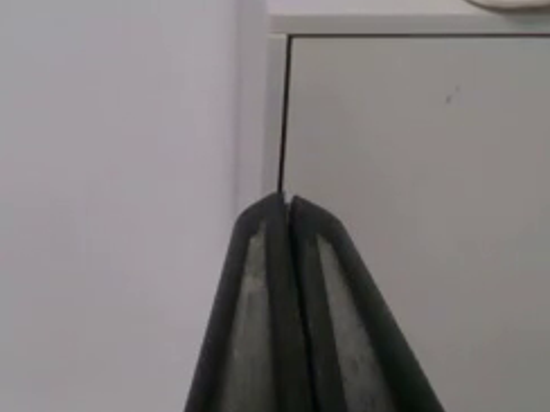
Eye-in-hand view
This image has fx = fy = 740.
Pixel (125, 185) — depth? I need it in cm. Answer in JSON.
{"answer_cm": 59.8}
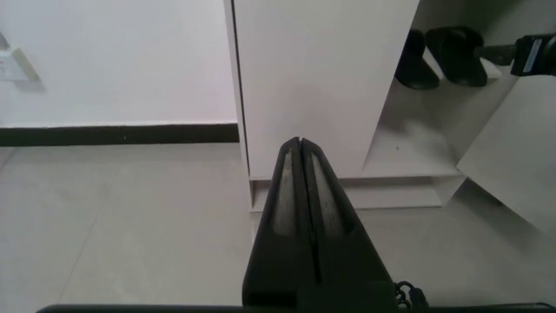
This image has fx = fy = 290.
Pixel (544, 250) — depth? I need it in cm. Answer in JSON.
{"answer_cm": 53.5}
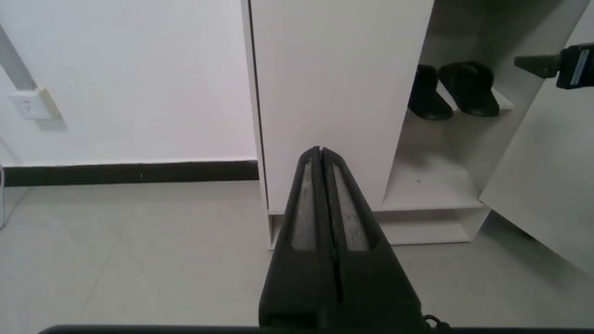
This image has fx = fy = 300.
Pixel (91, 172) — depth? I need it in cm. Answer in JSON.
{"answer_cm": 69.2}
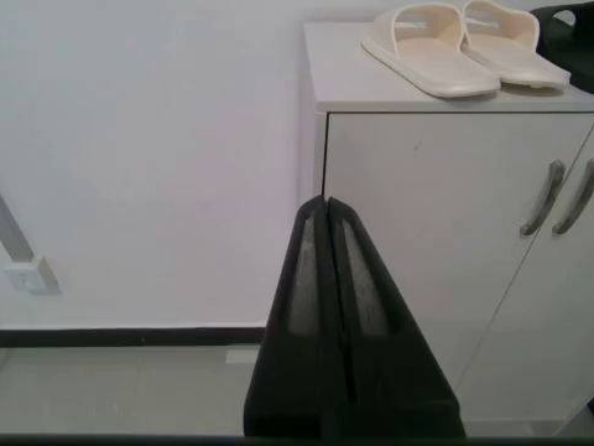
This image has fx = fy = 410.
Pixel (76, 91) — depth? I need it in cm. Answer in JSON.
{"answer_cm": 49.8}
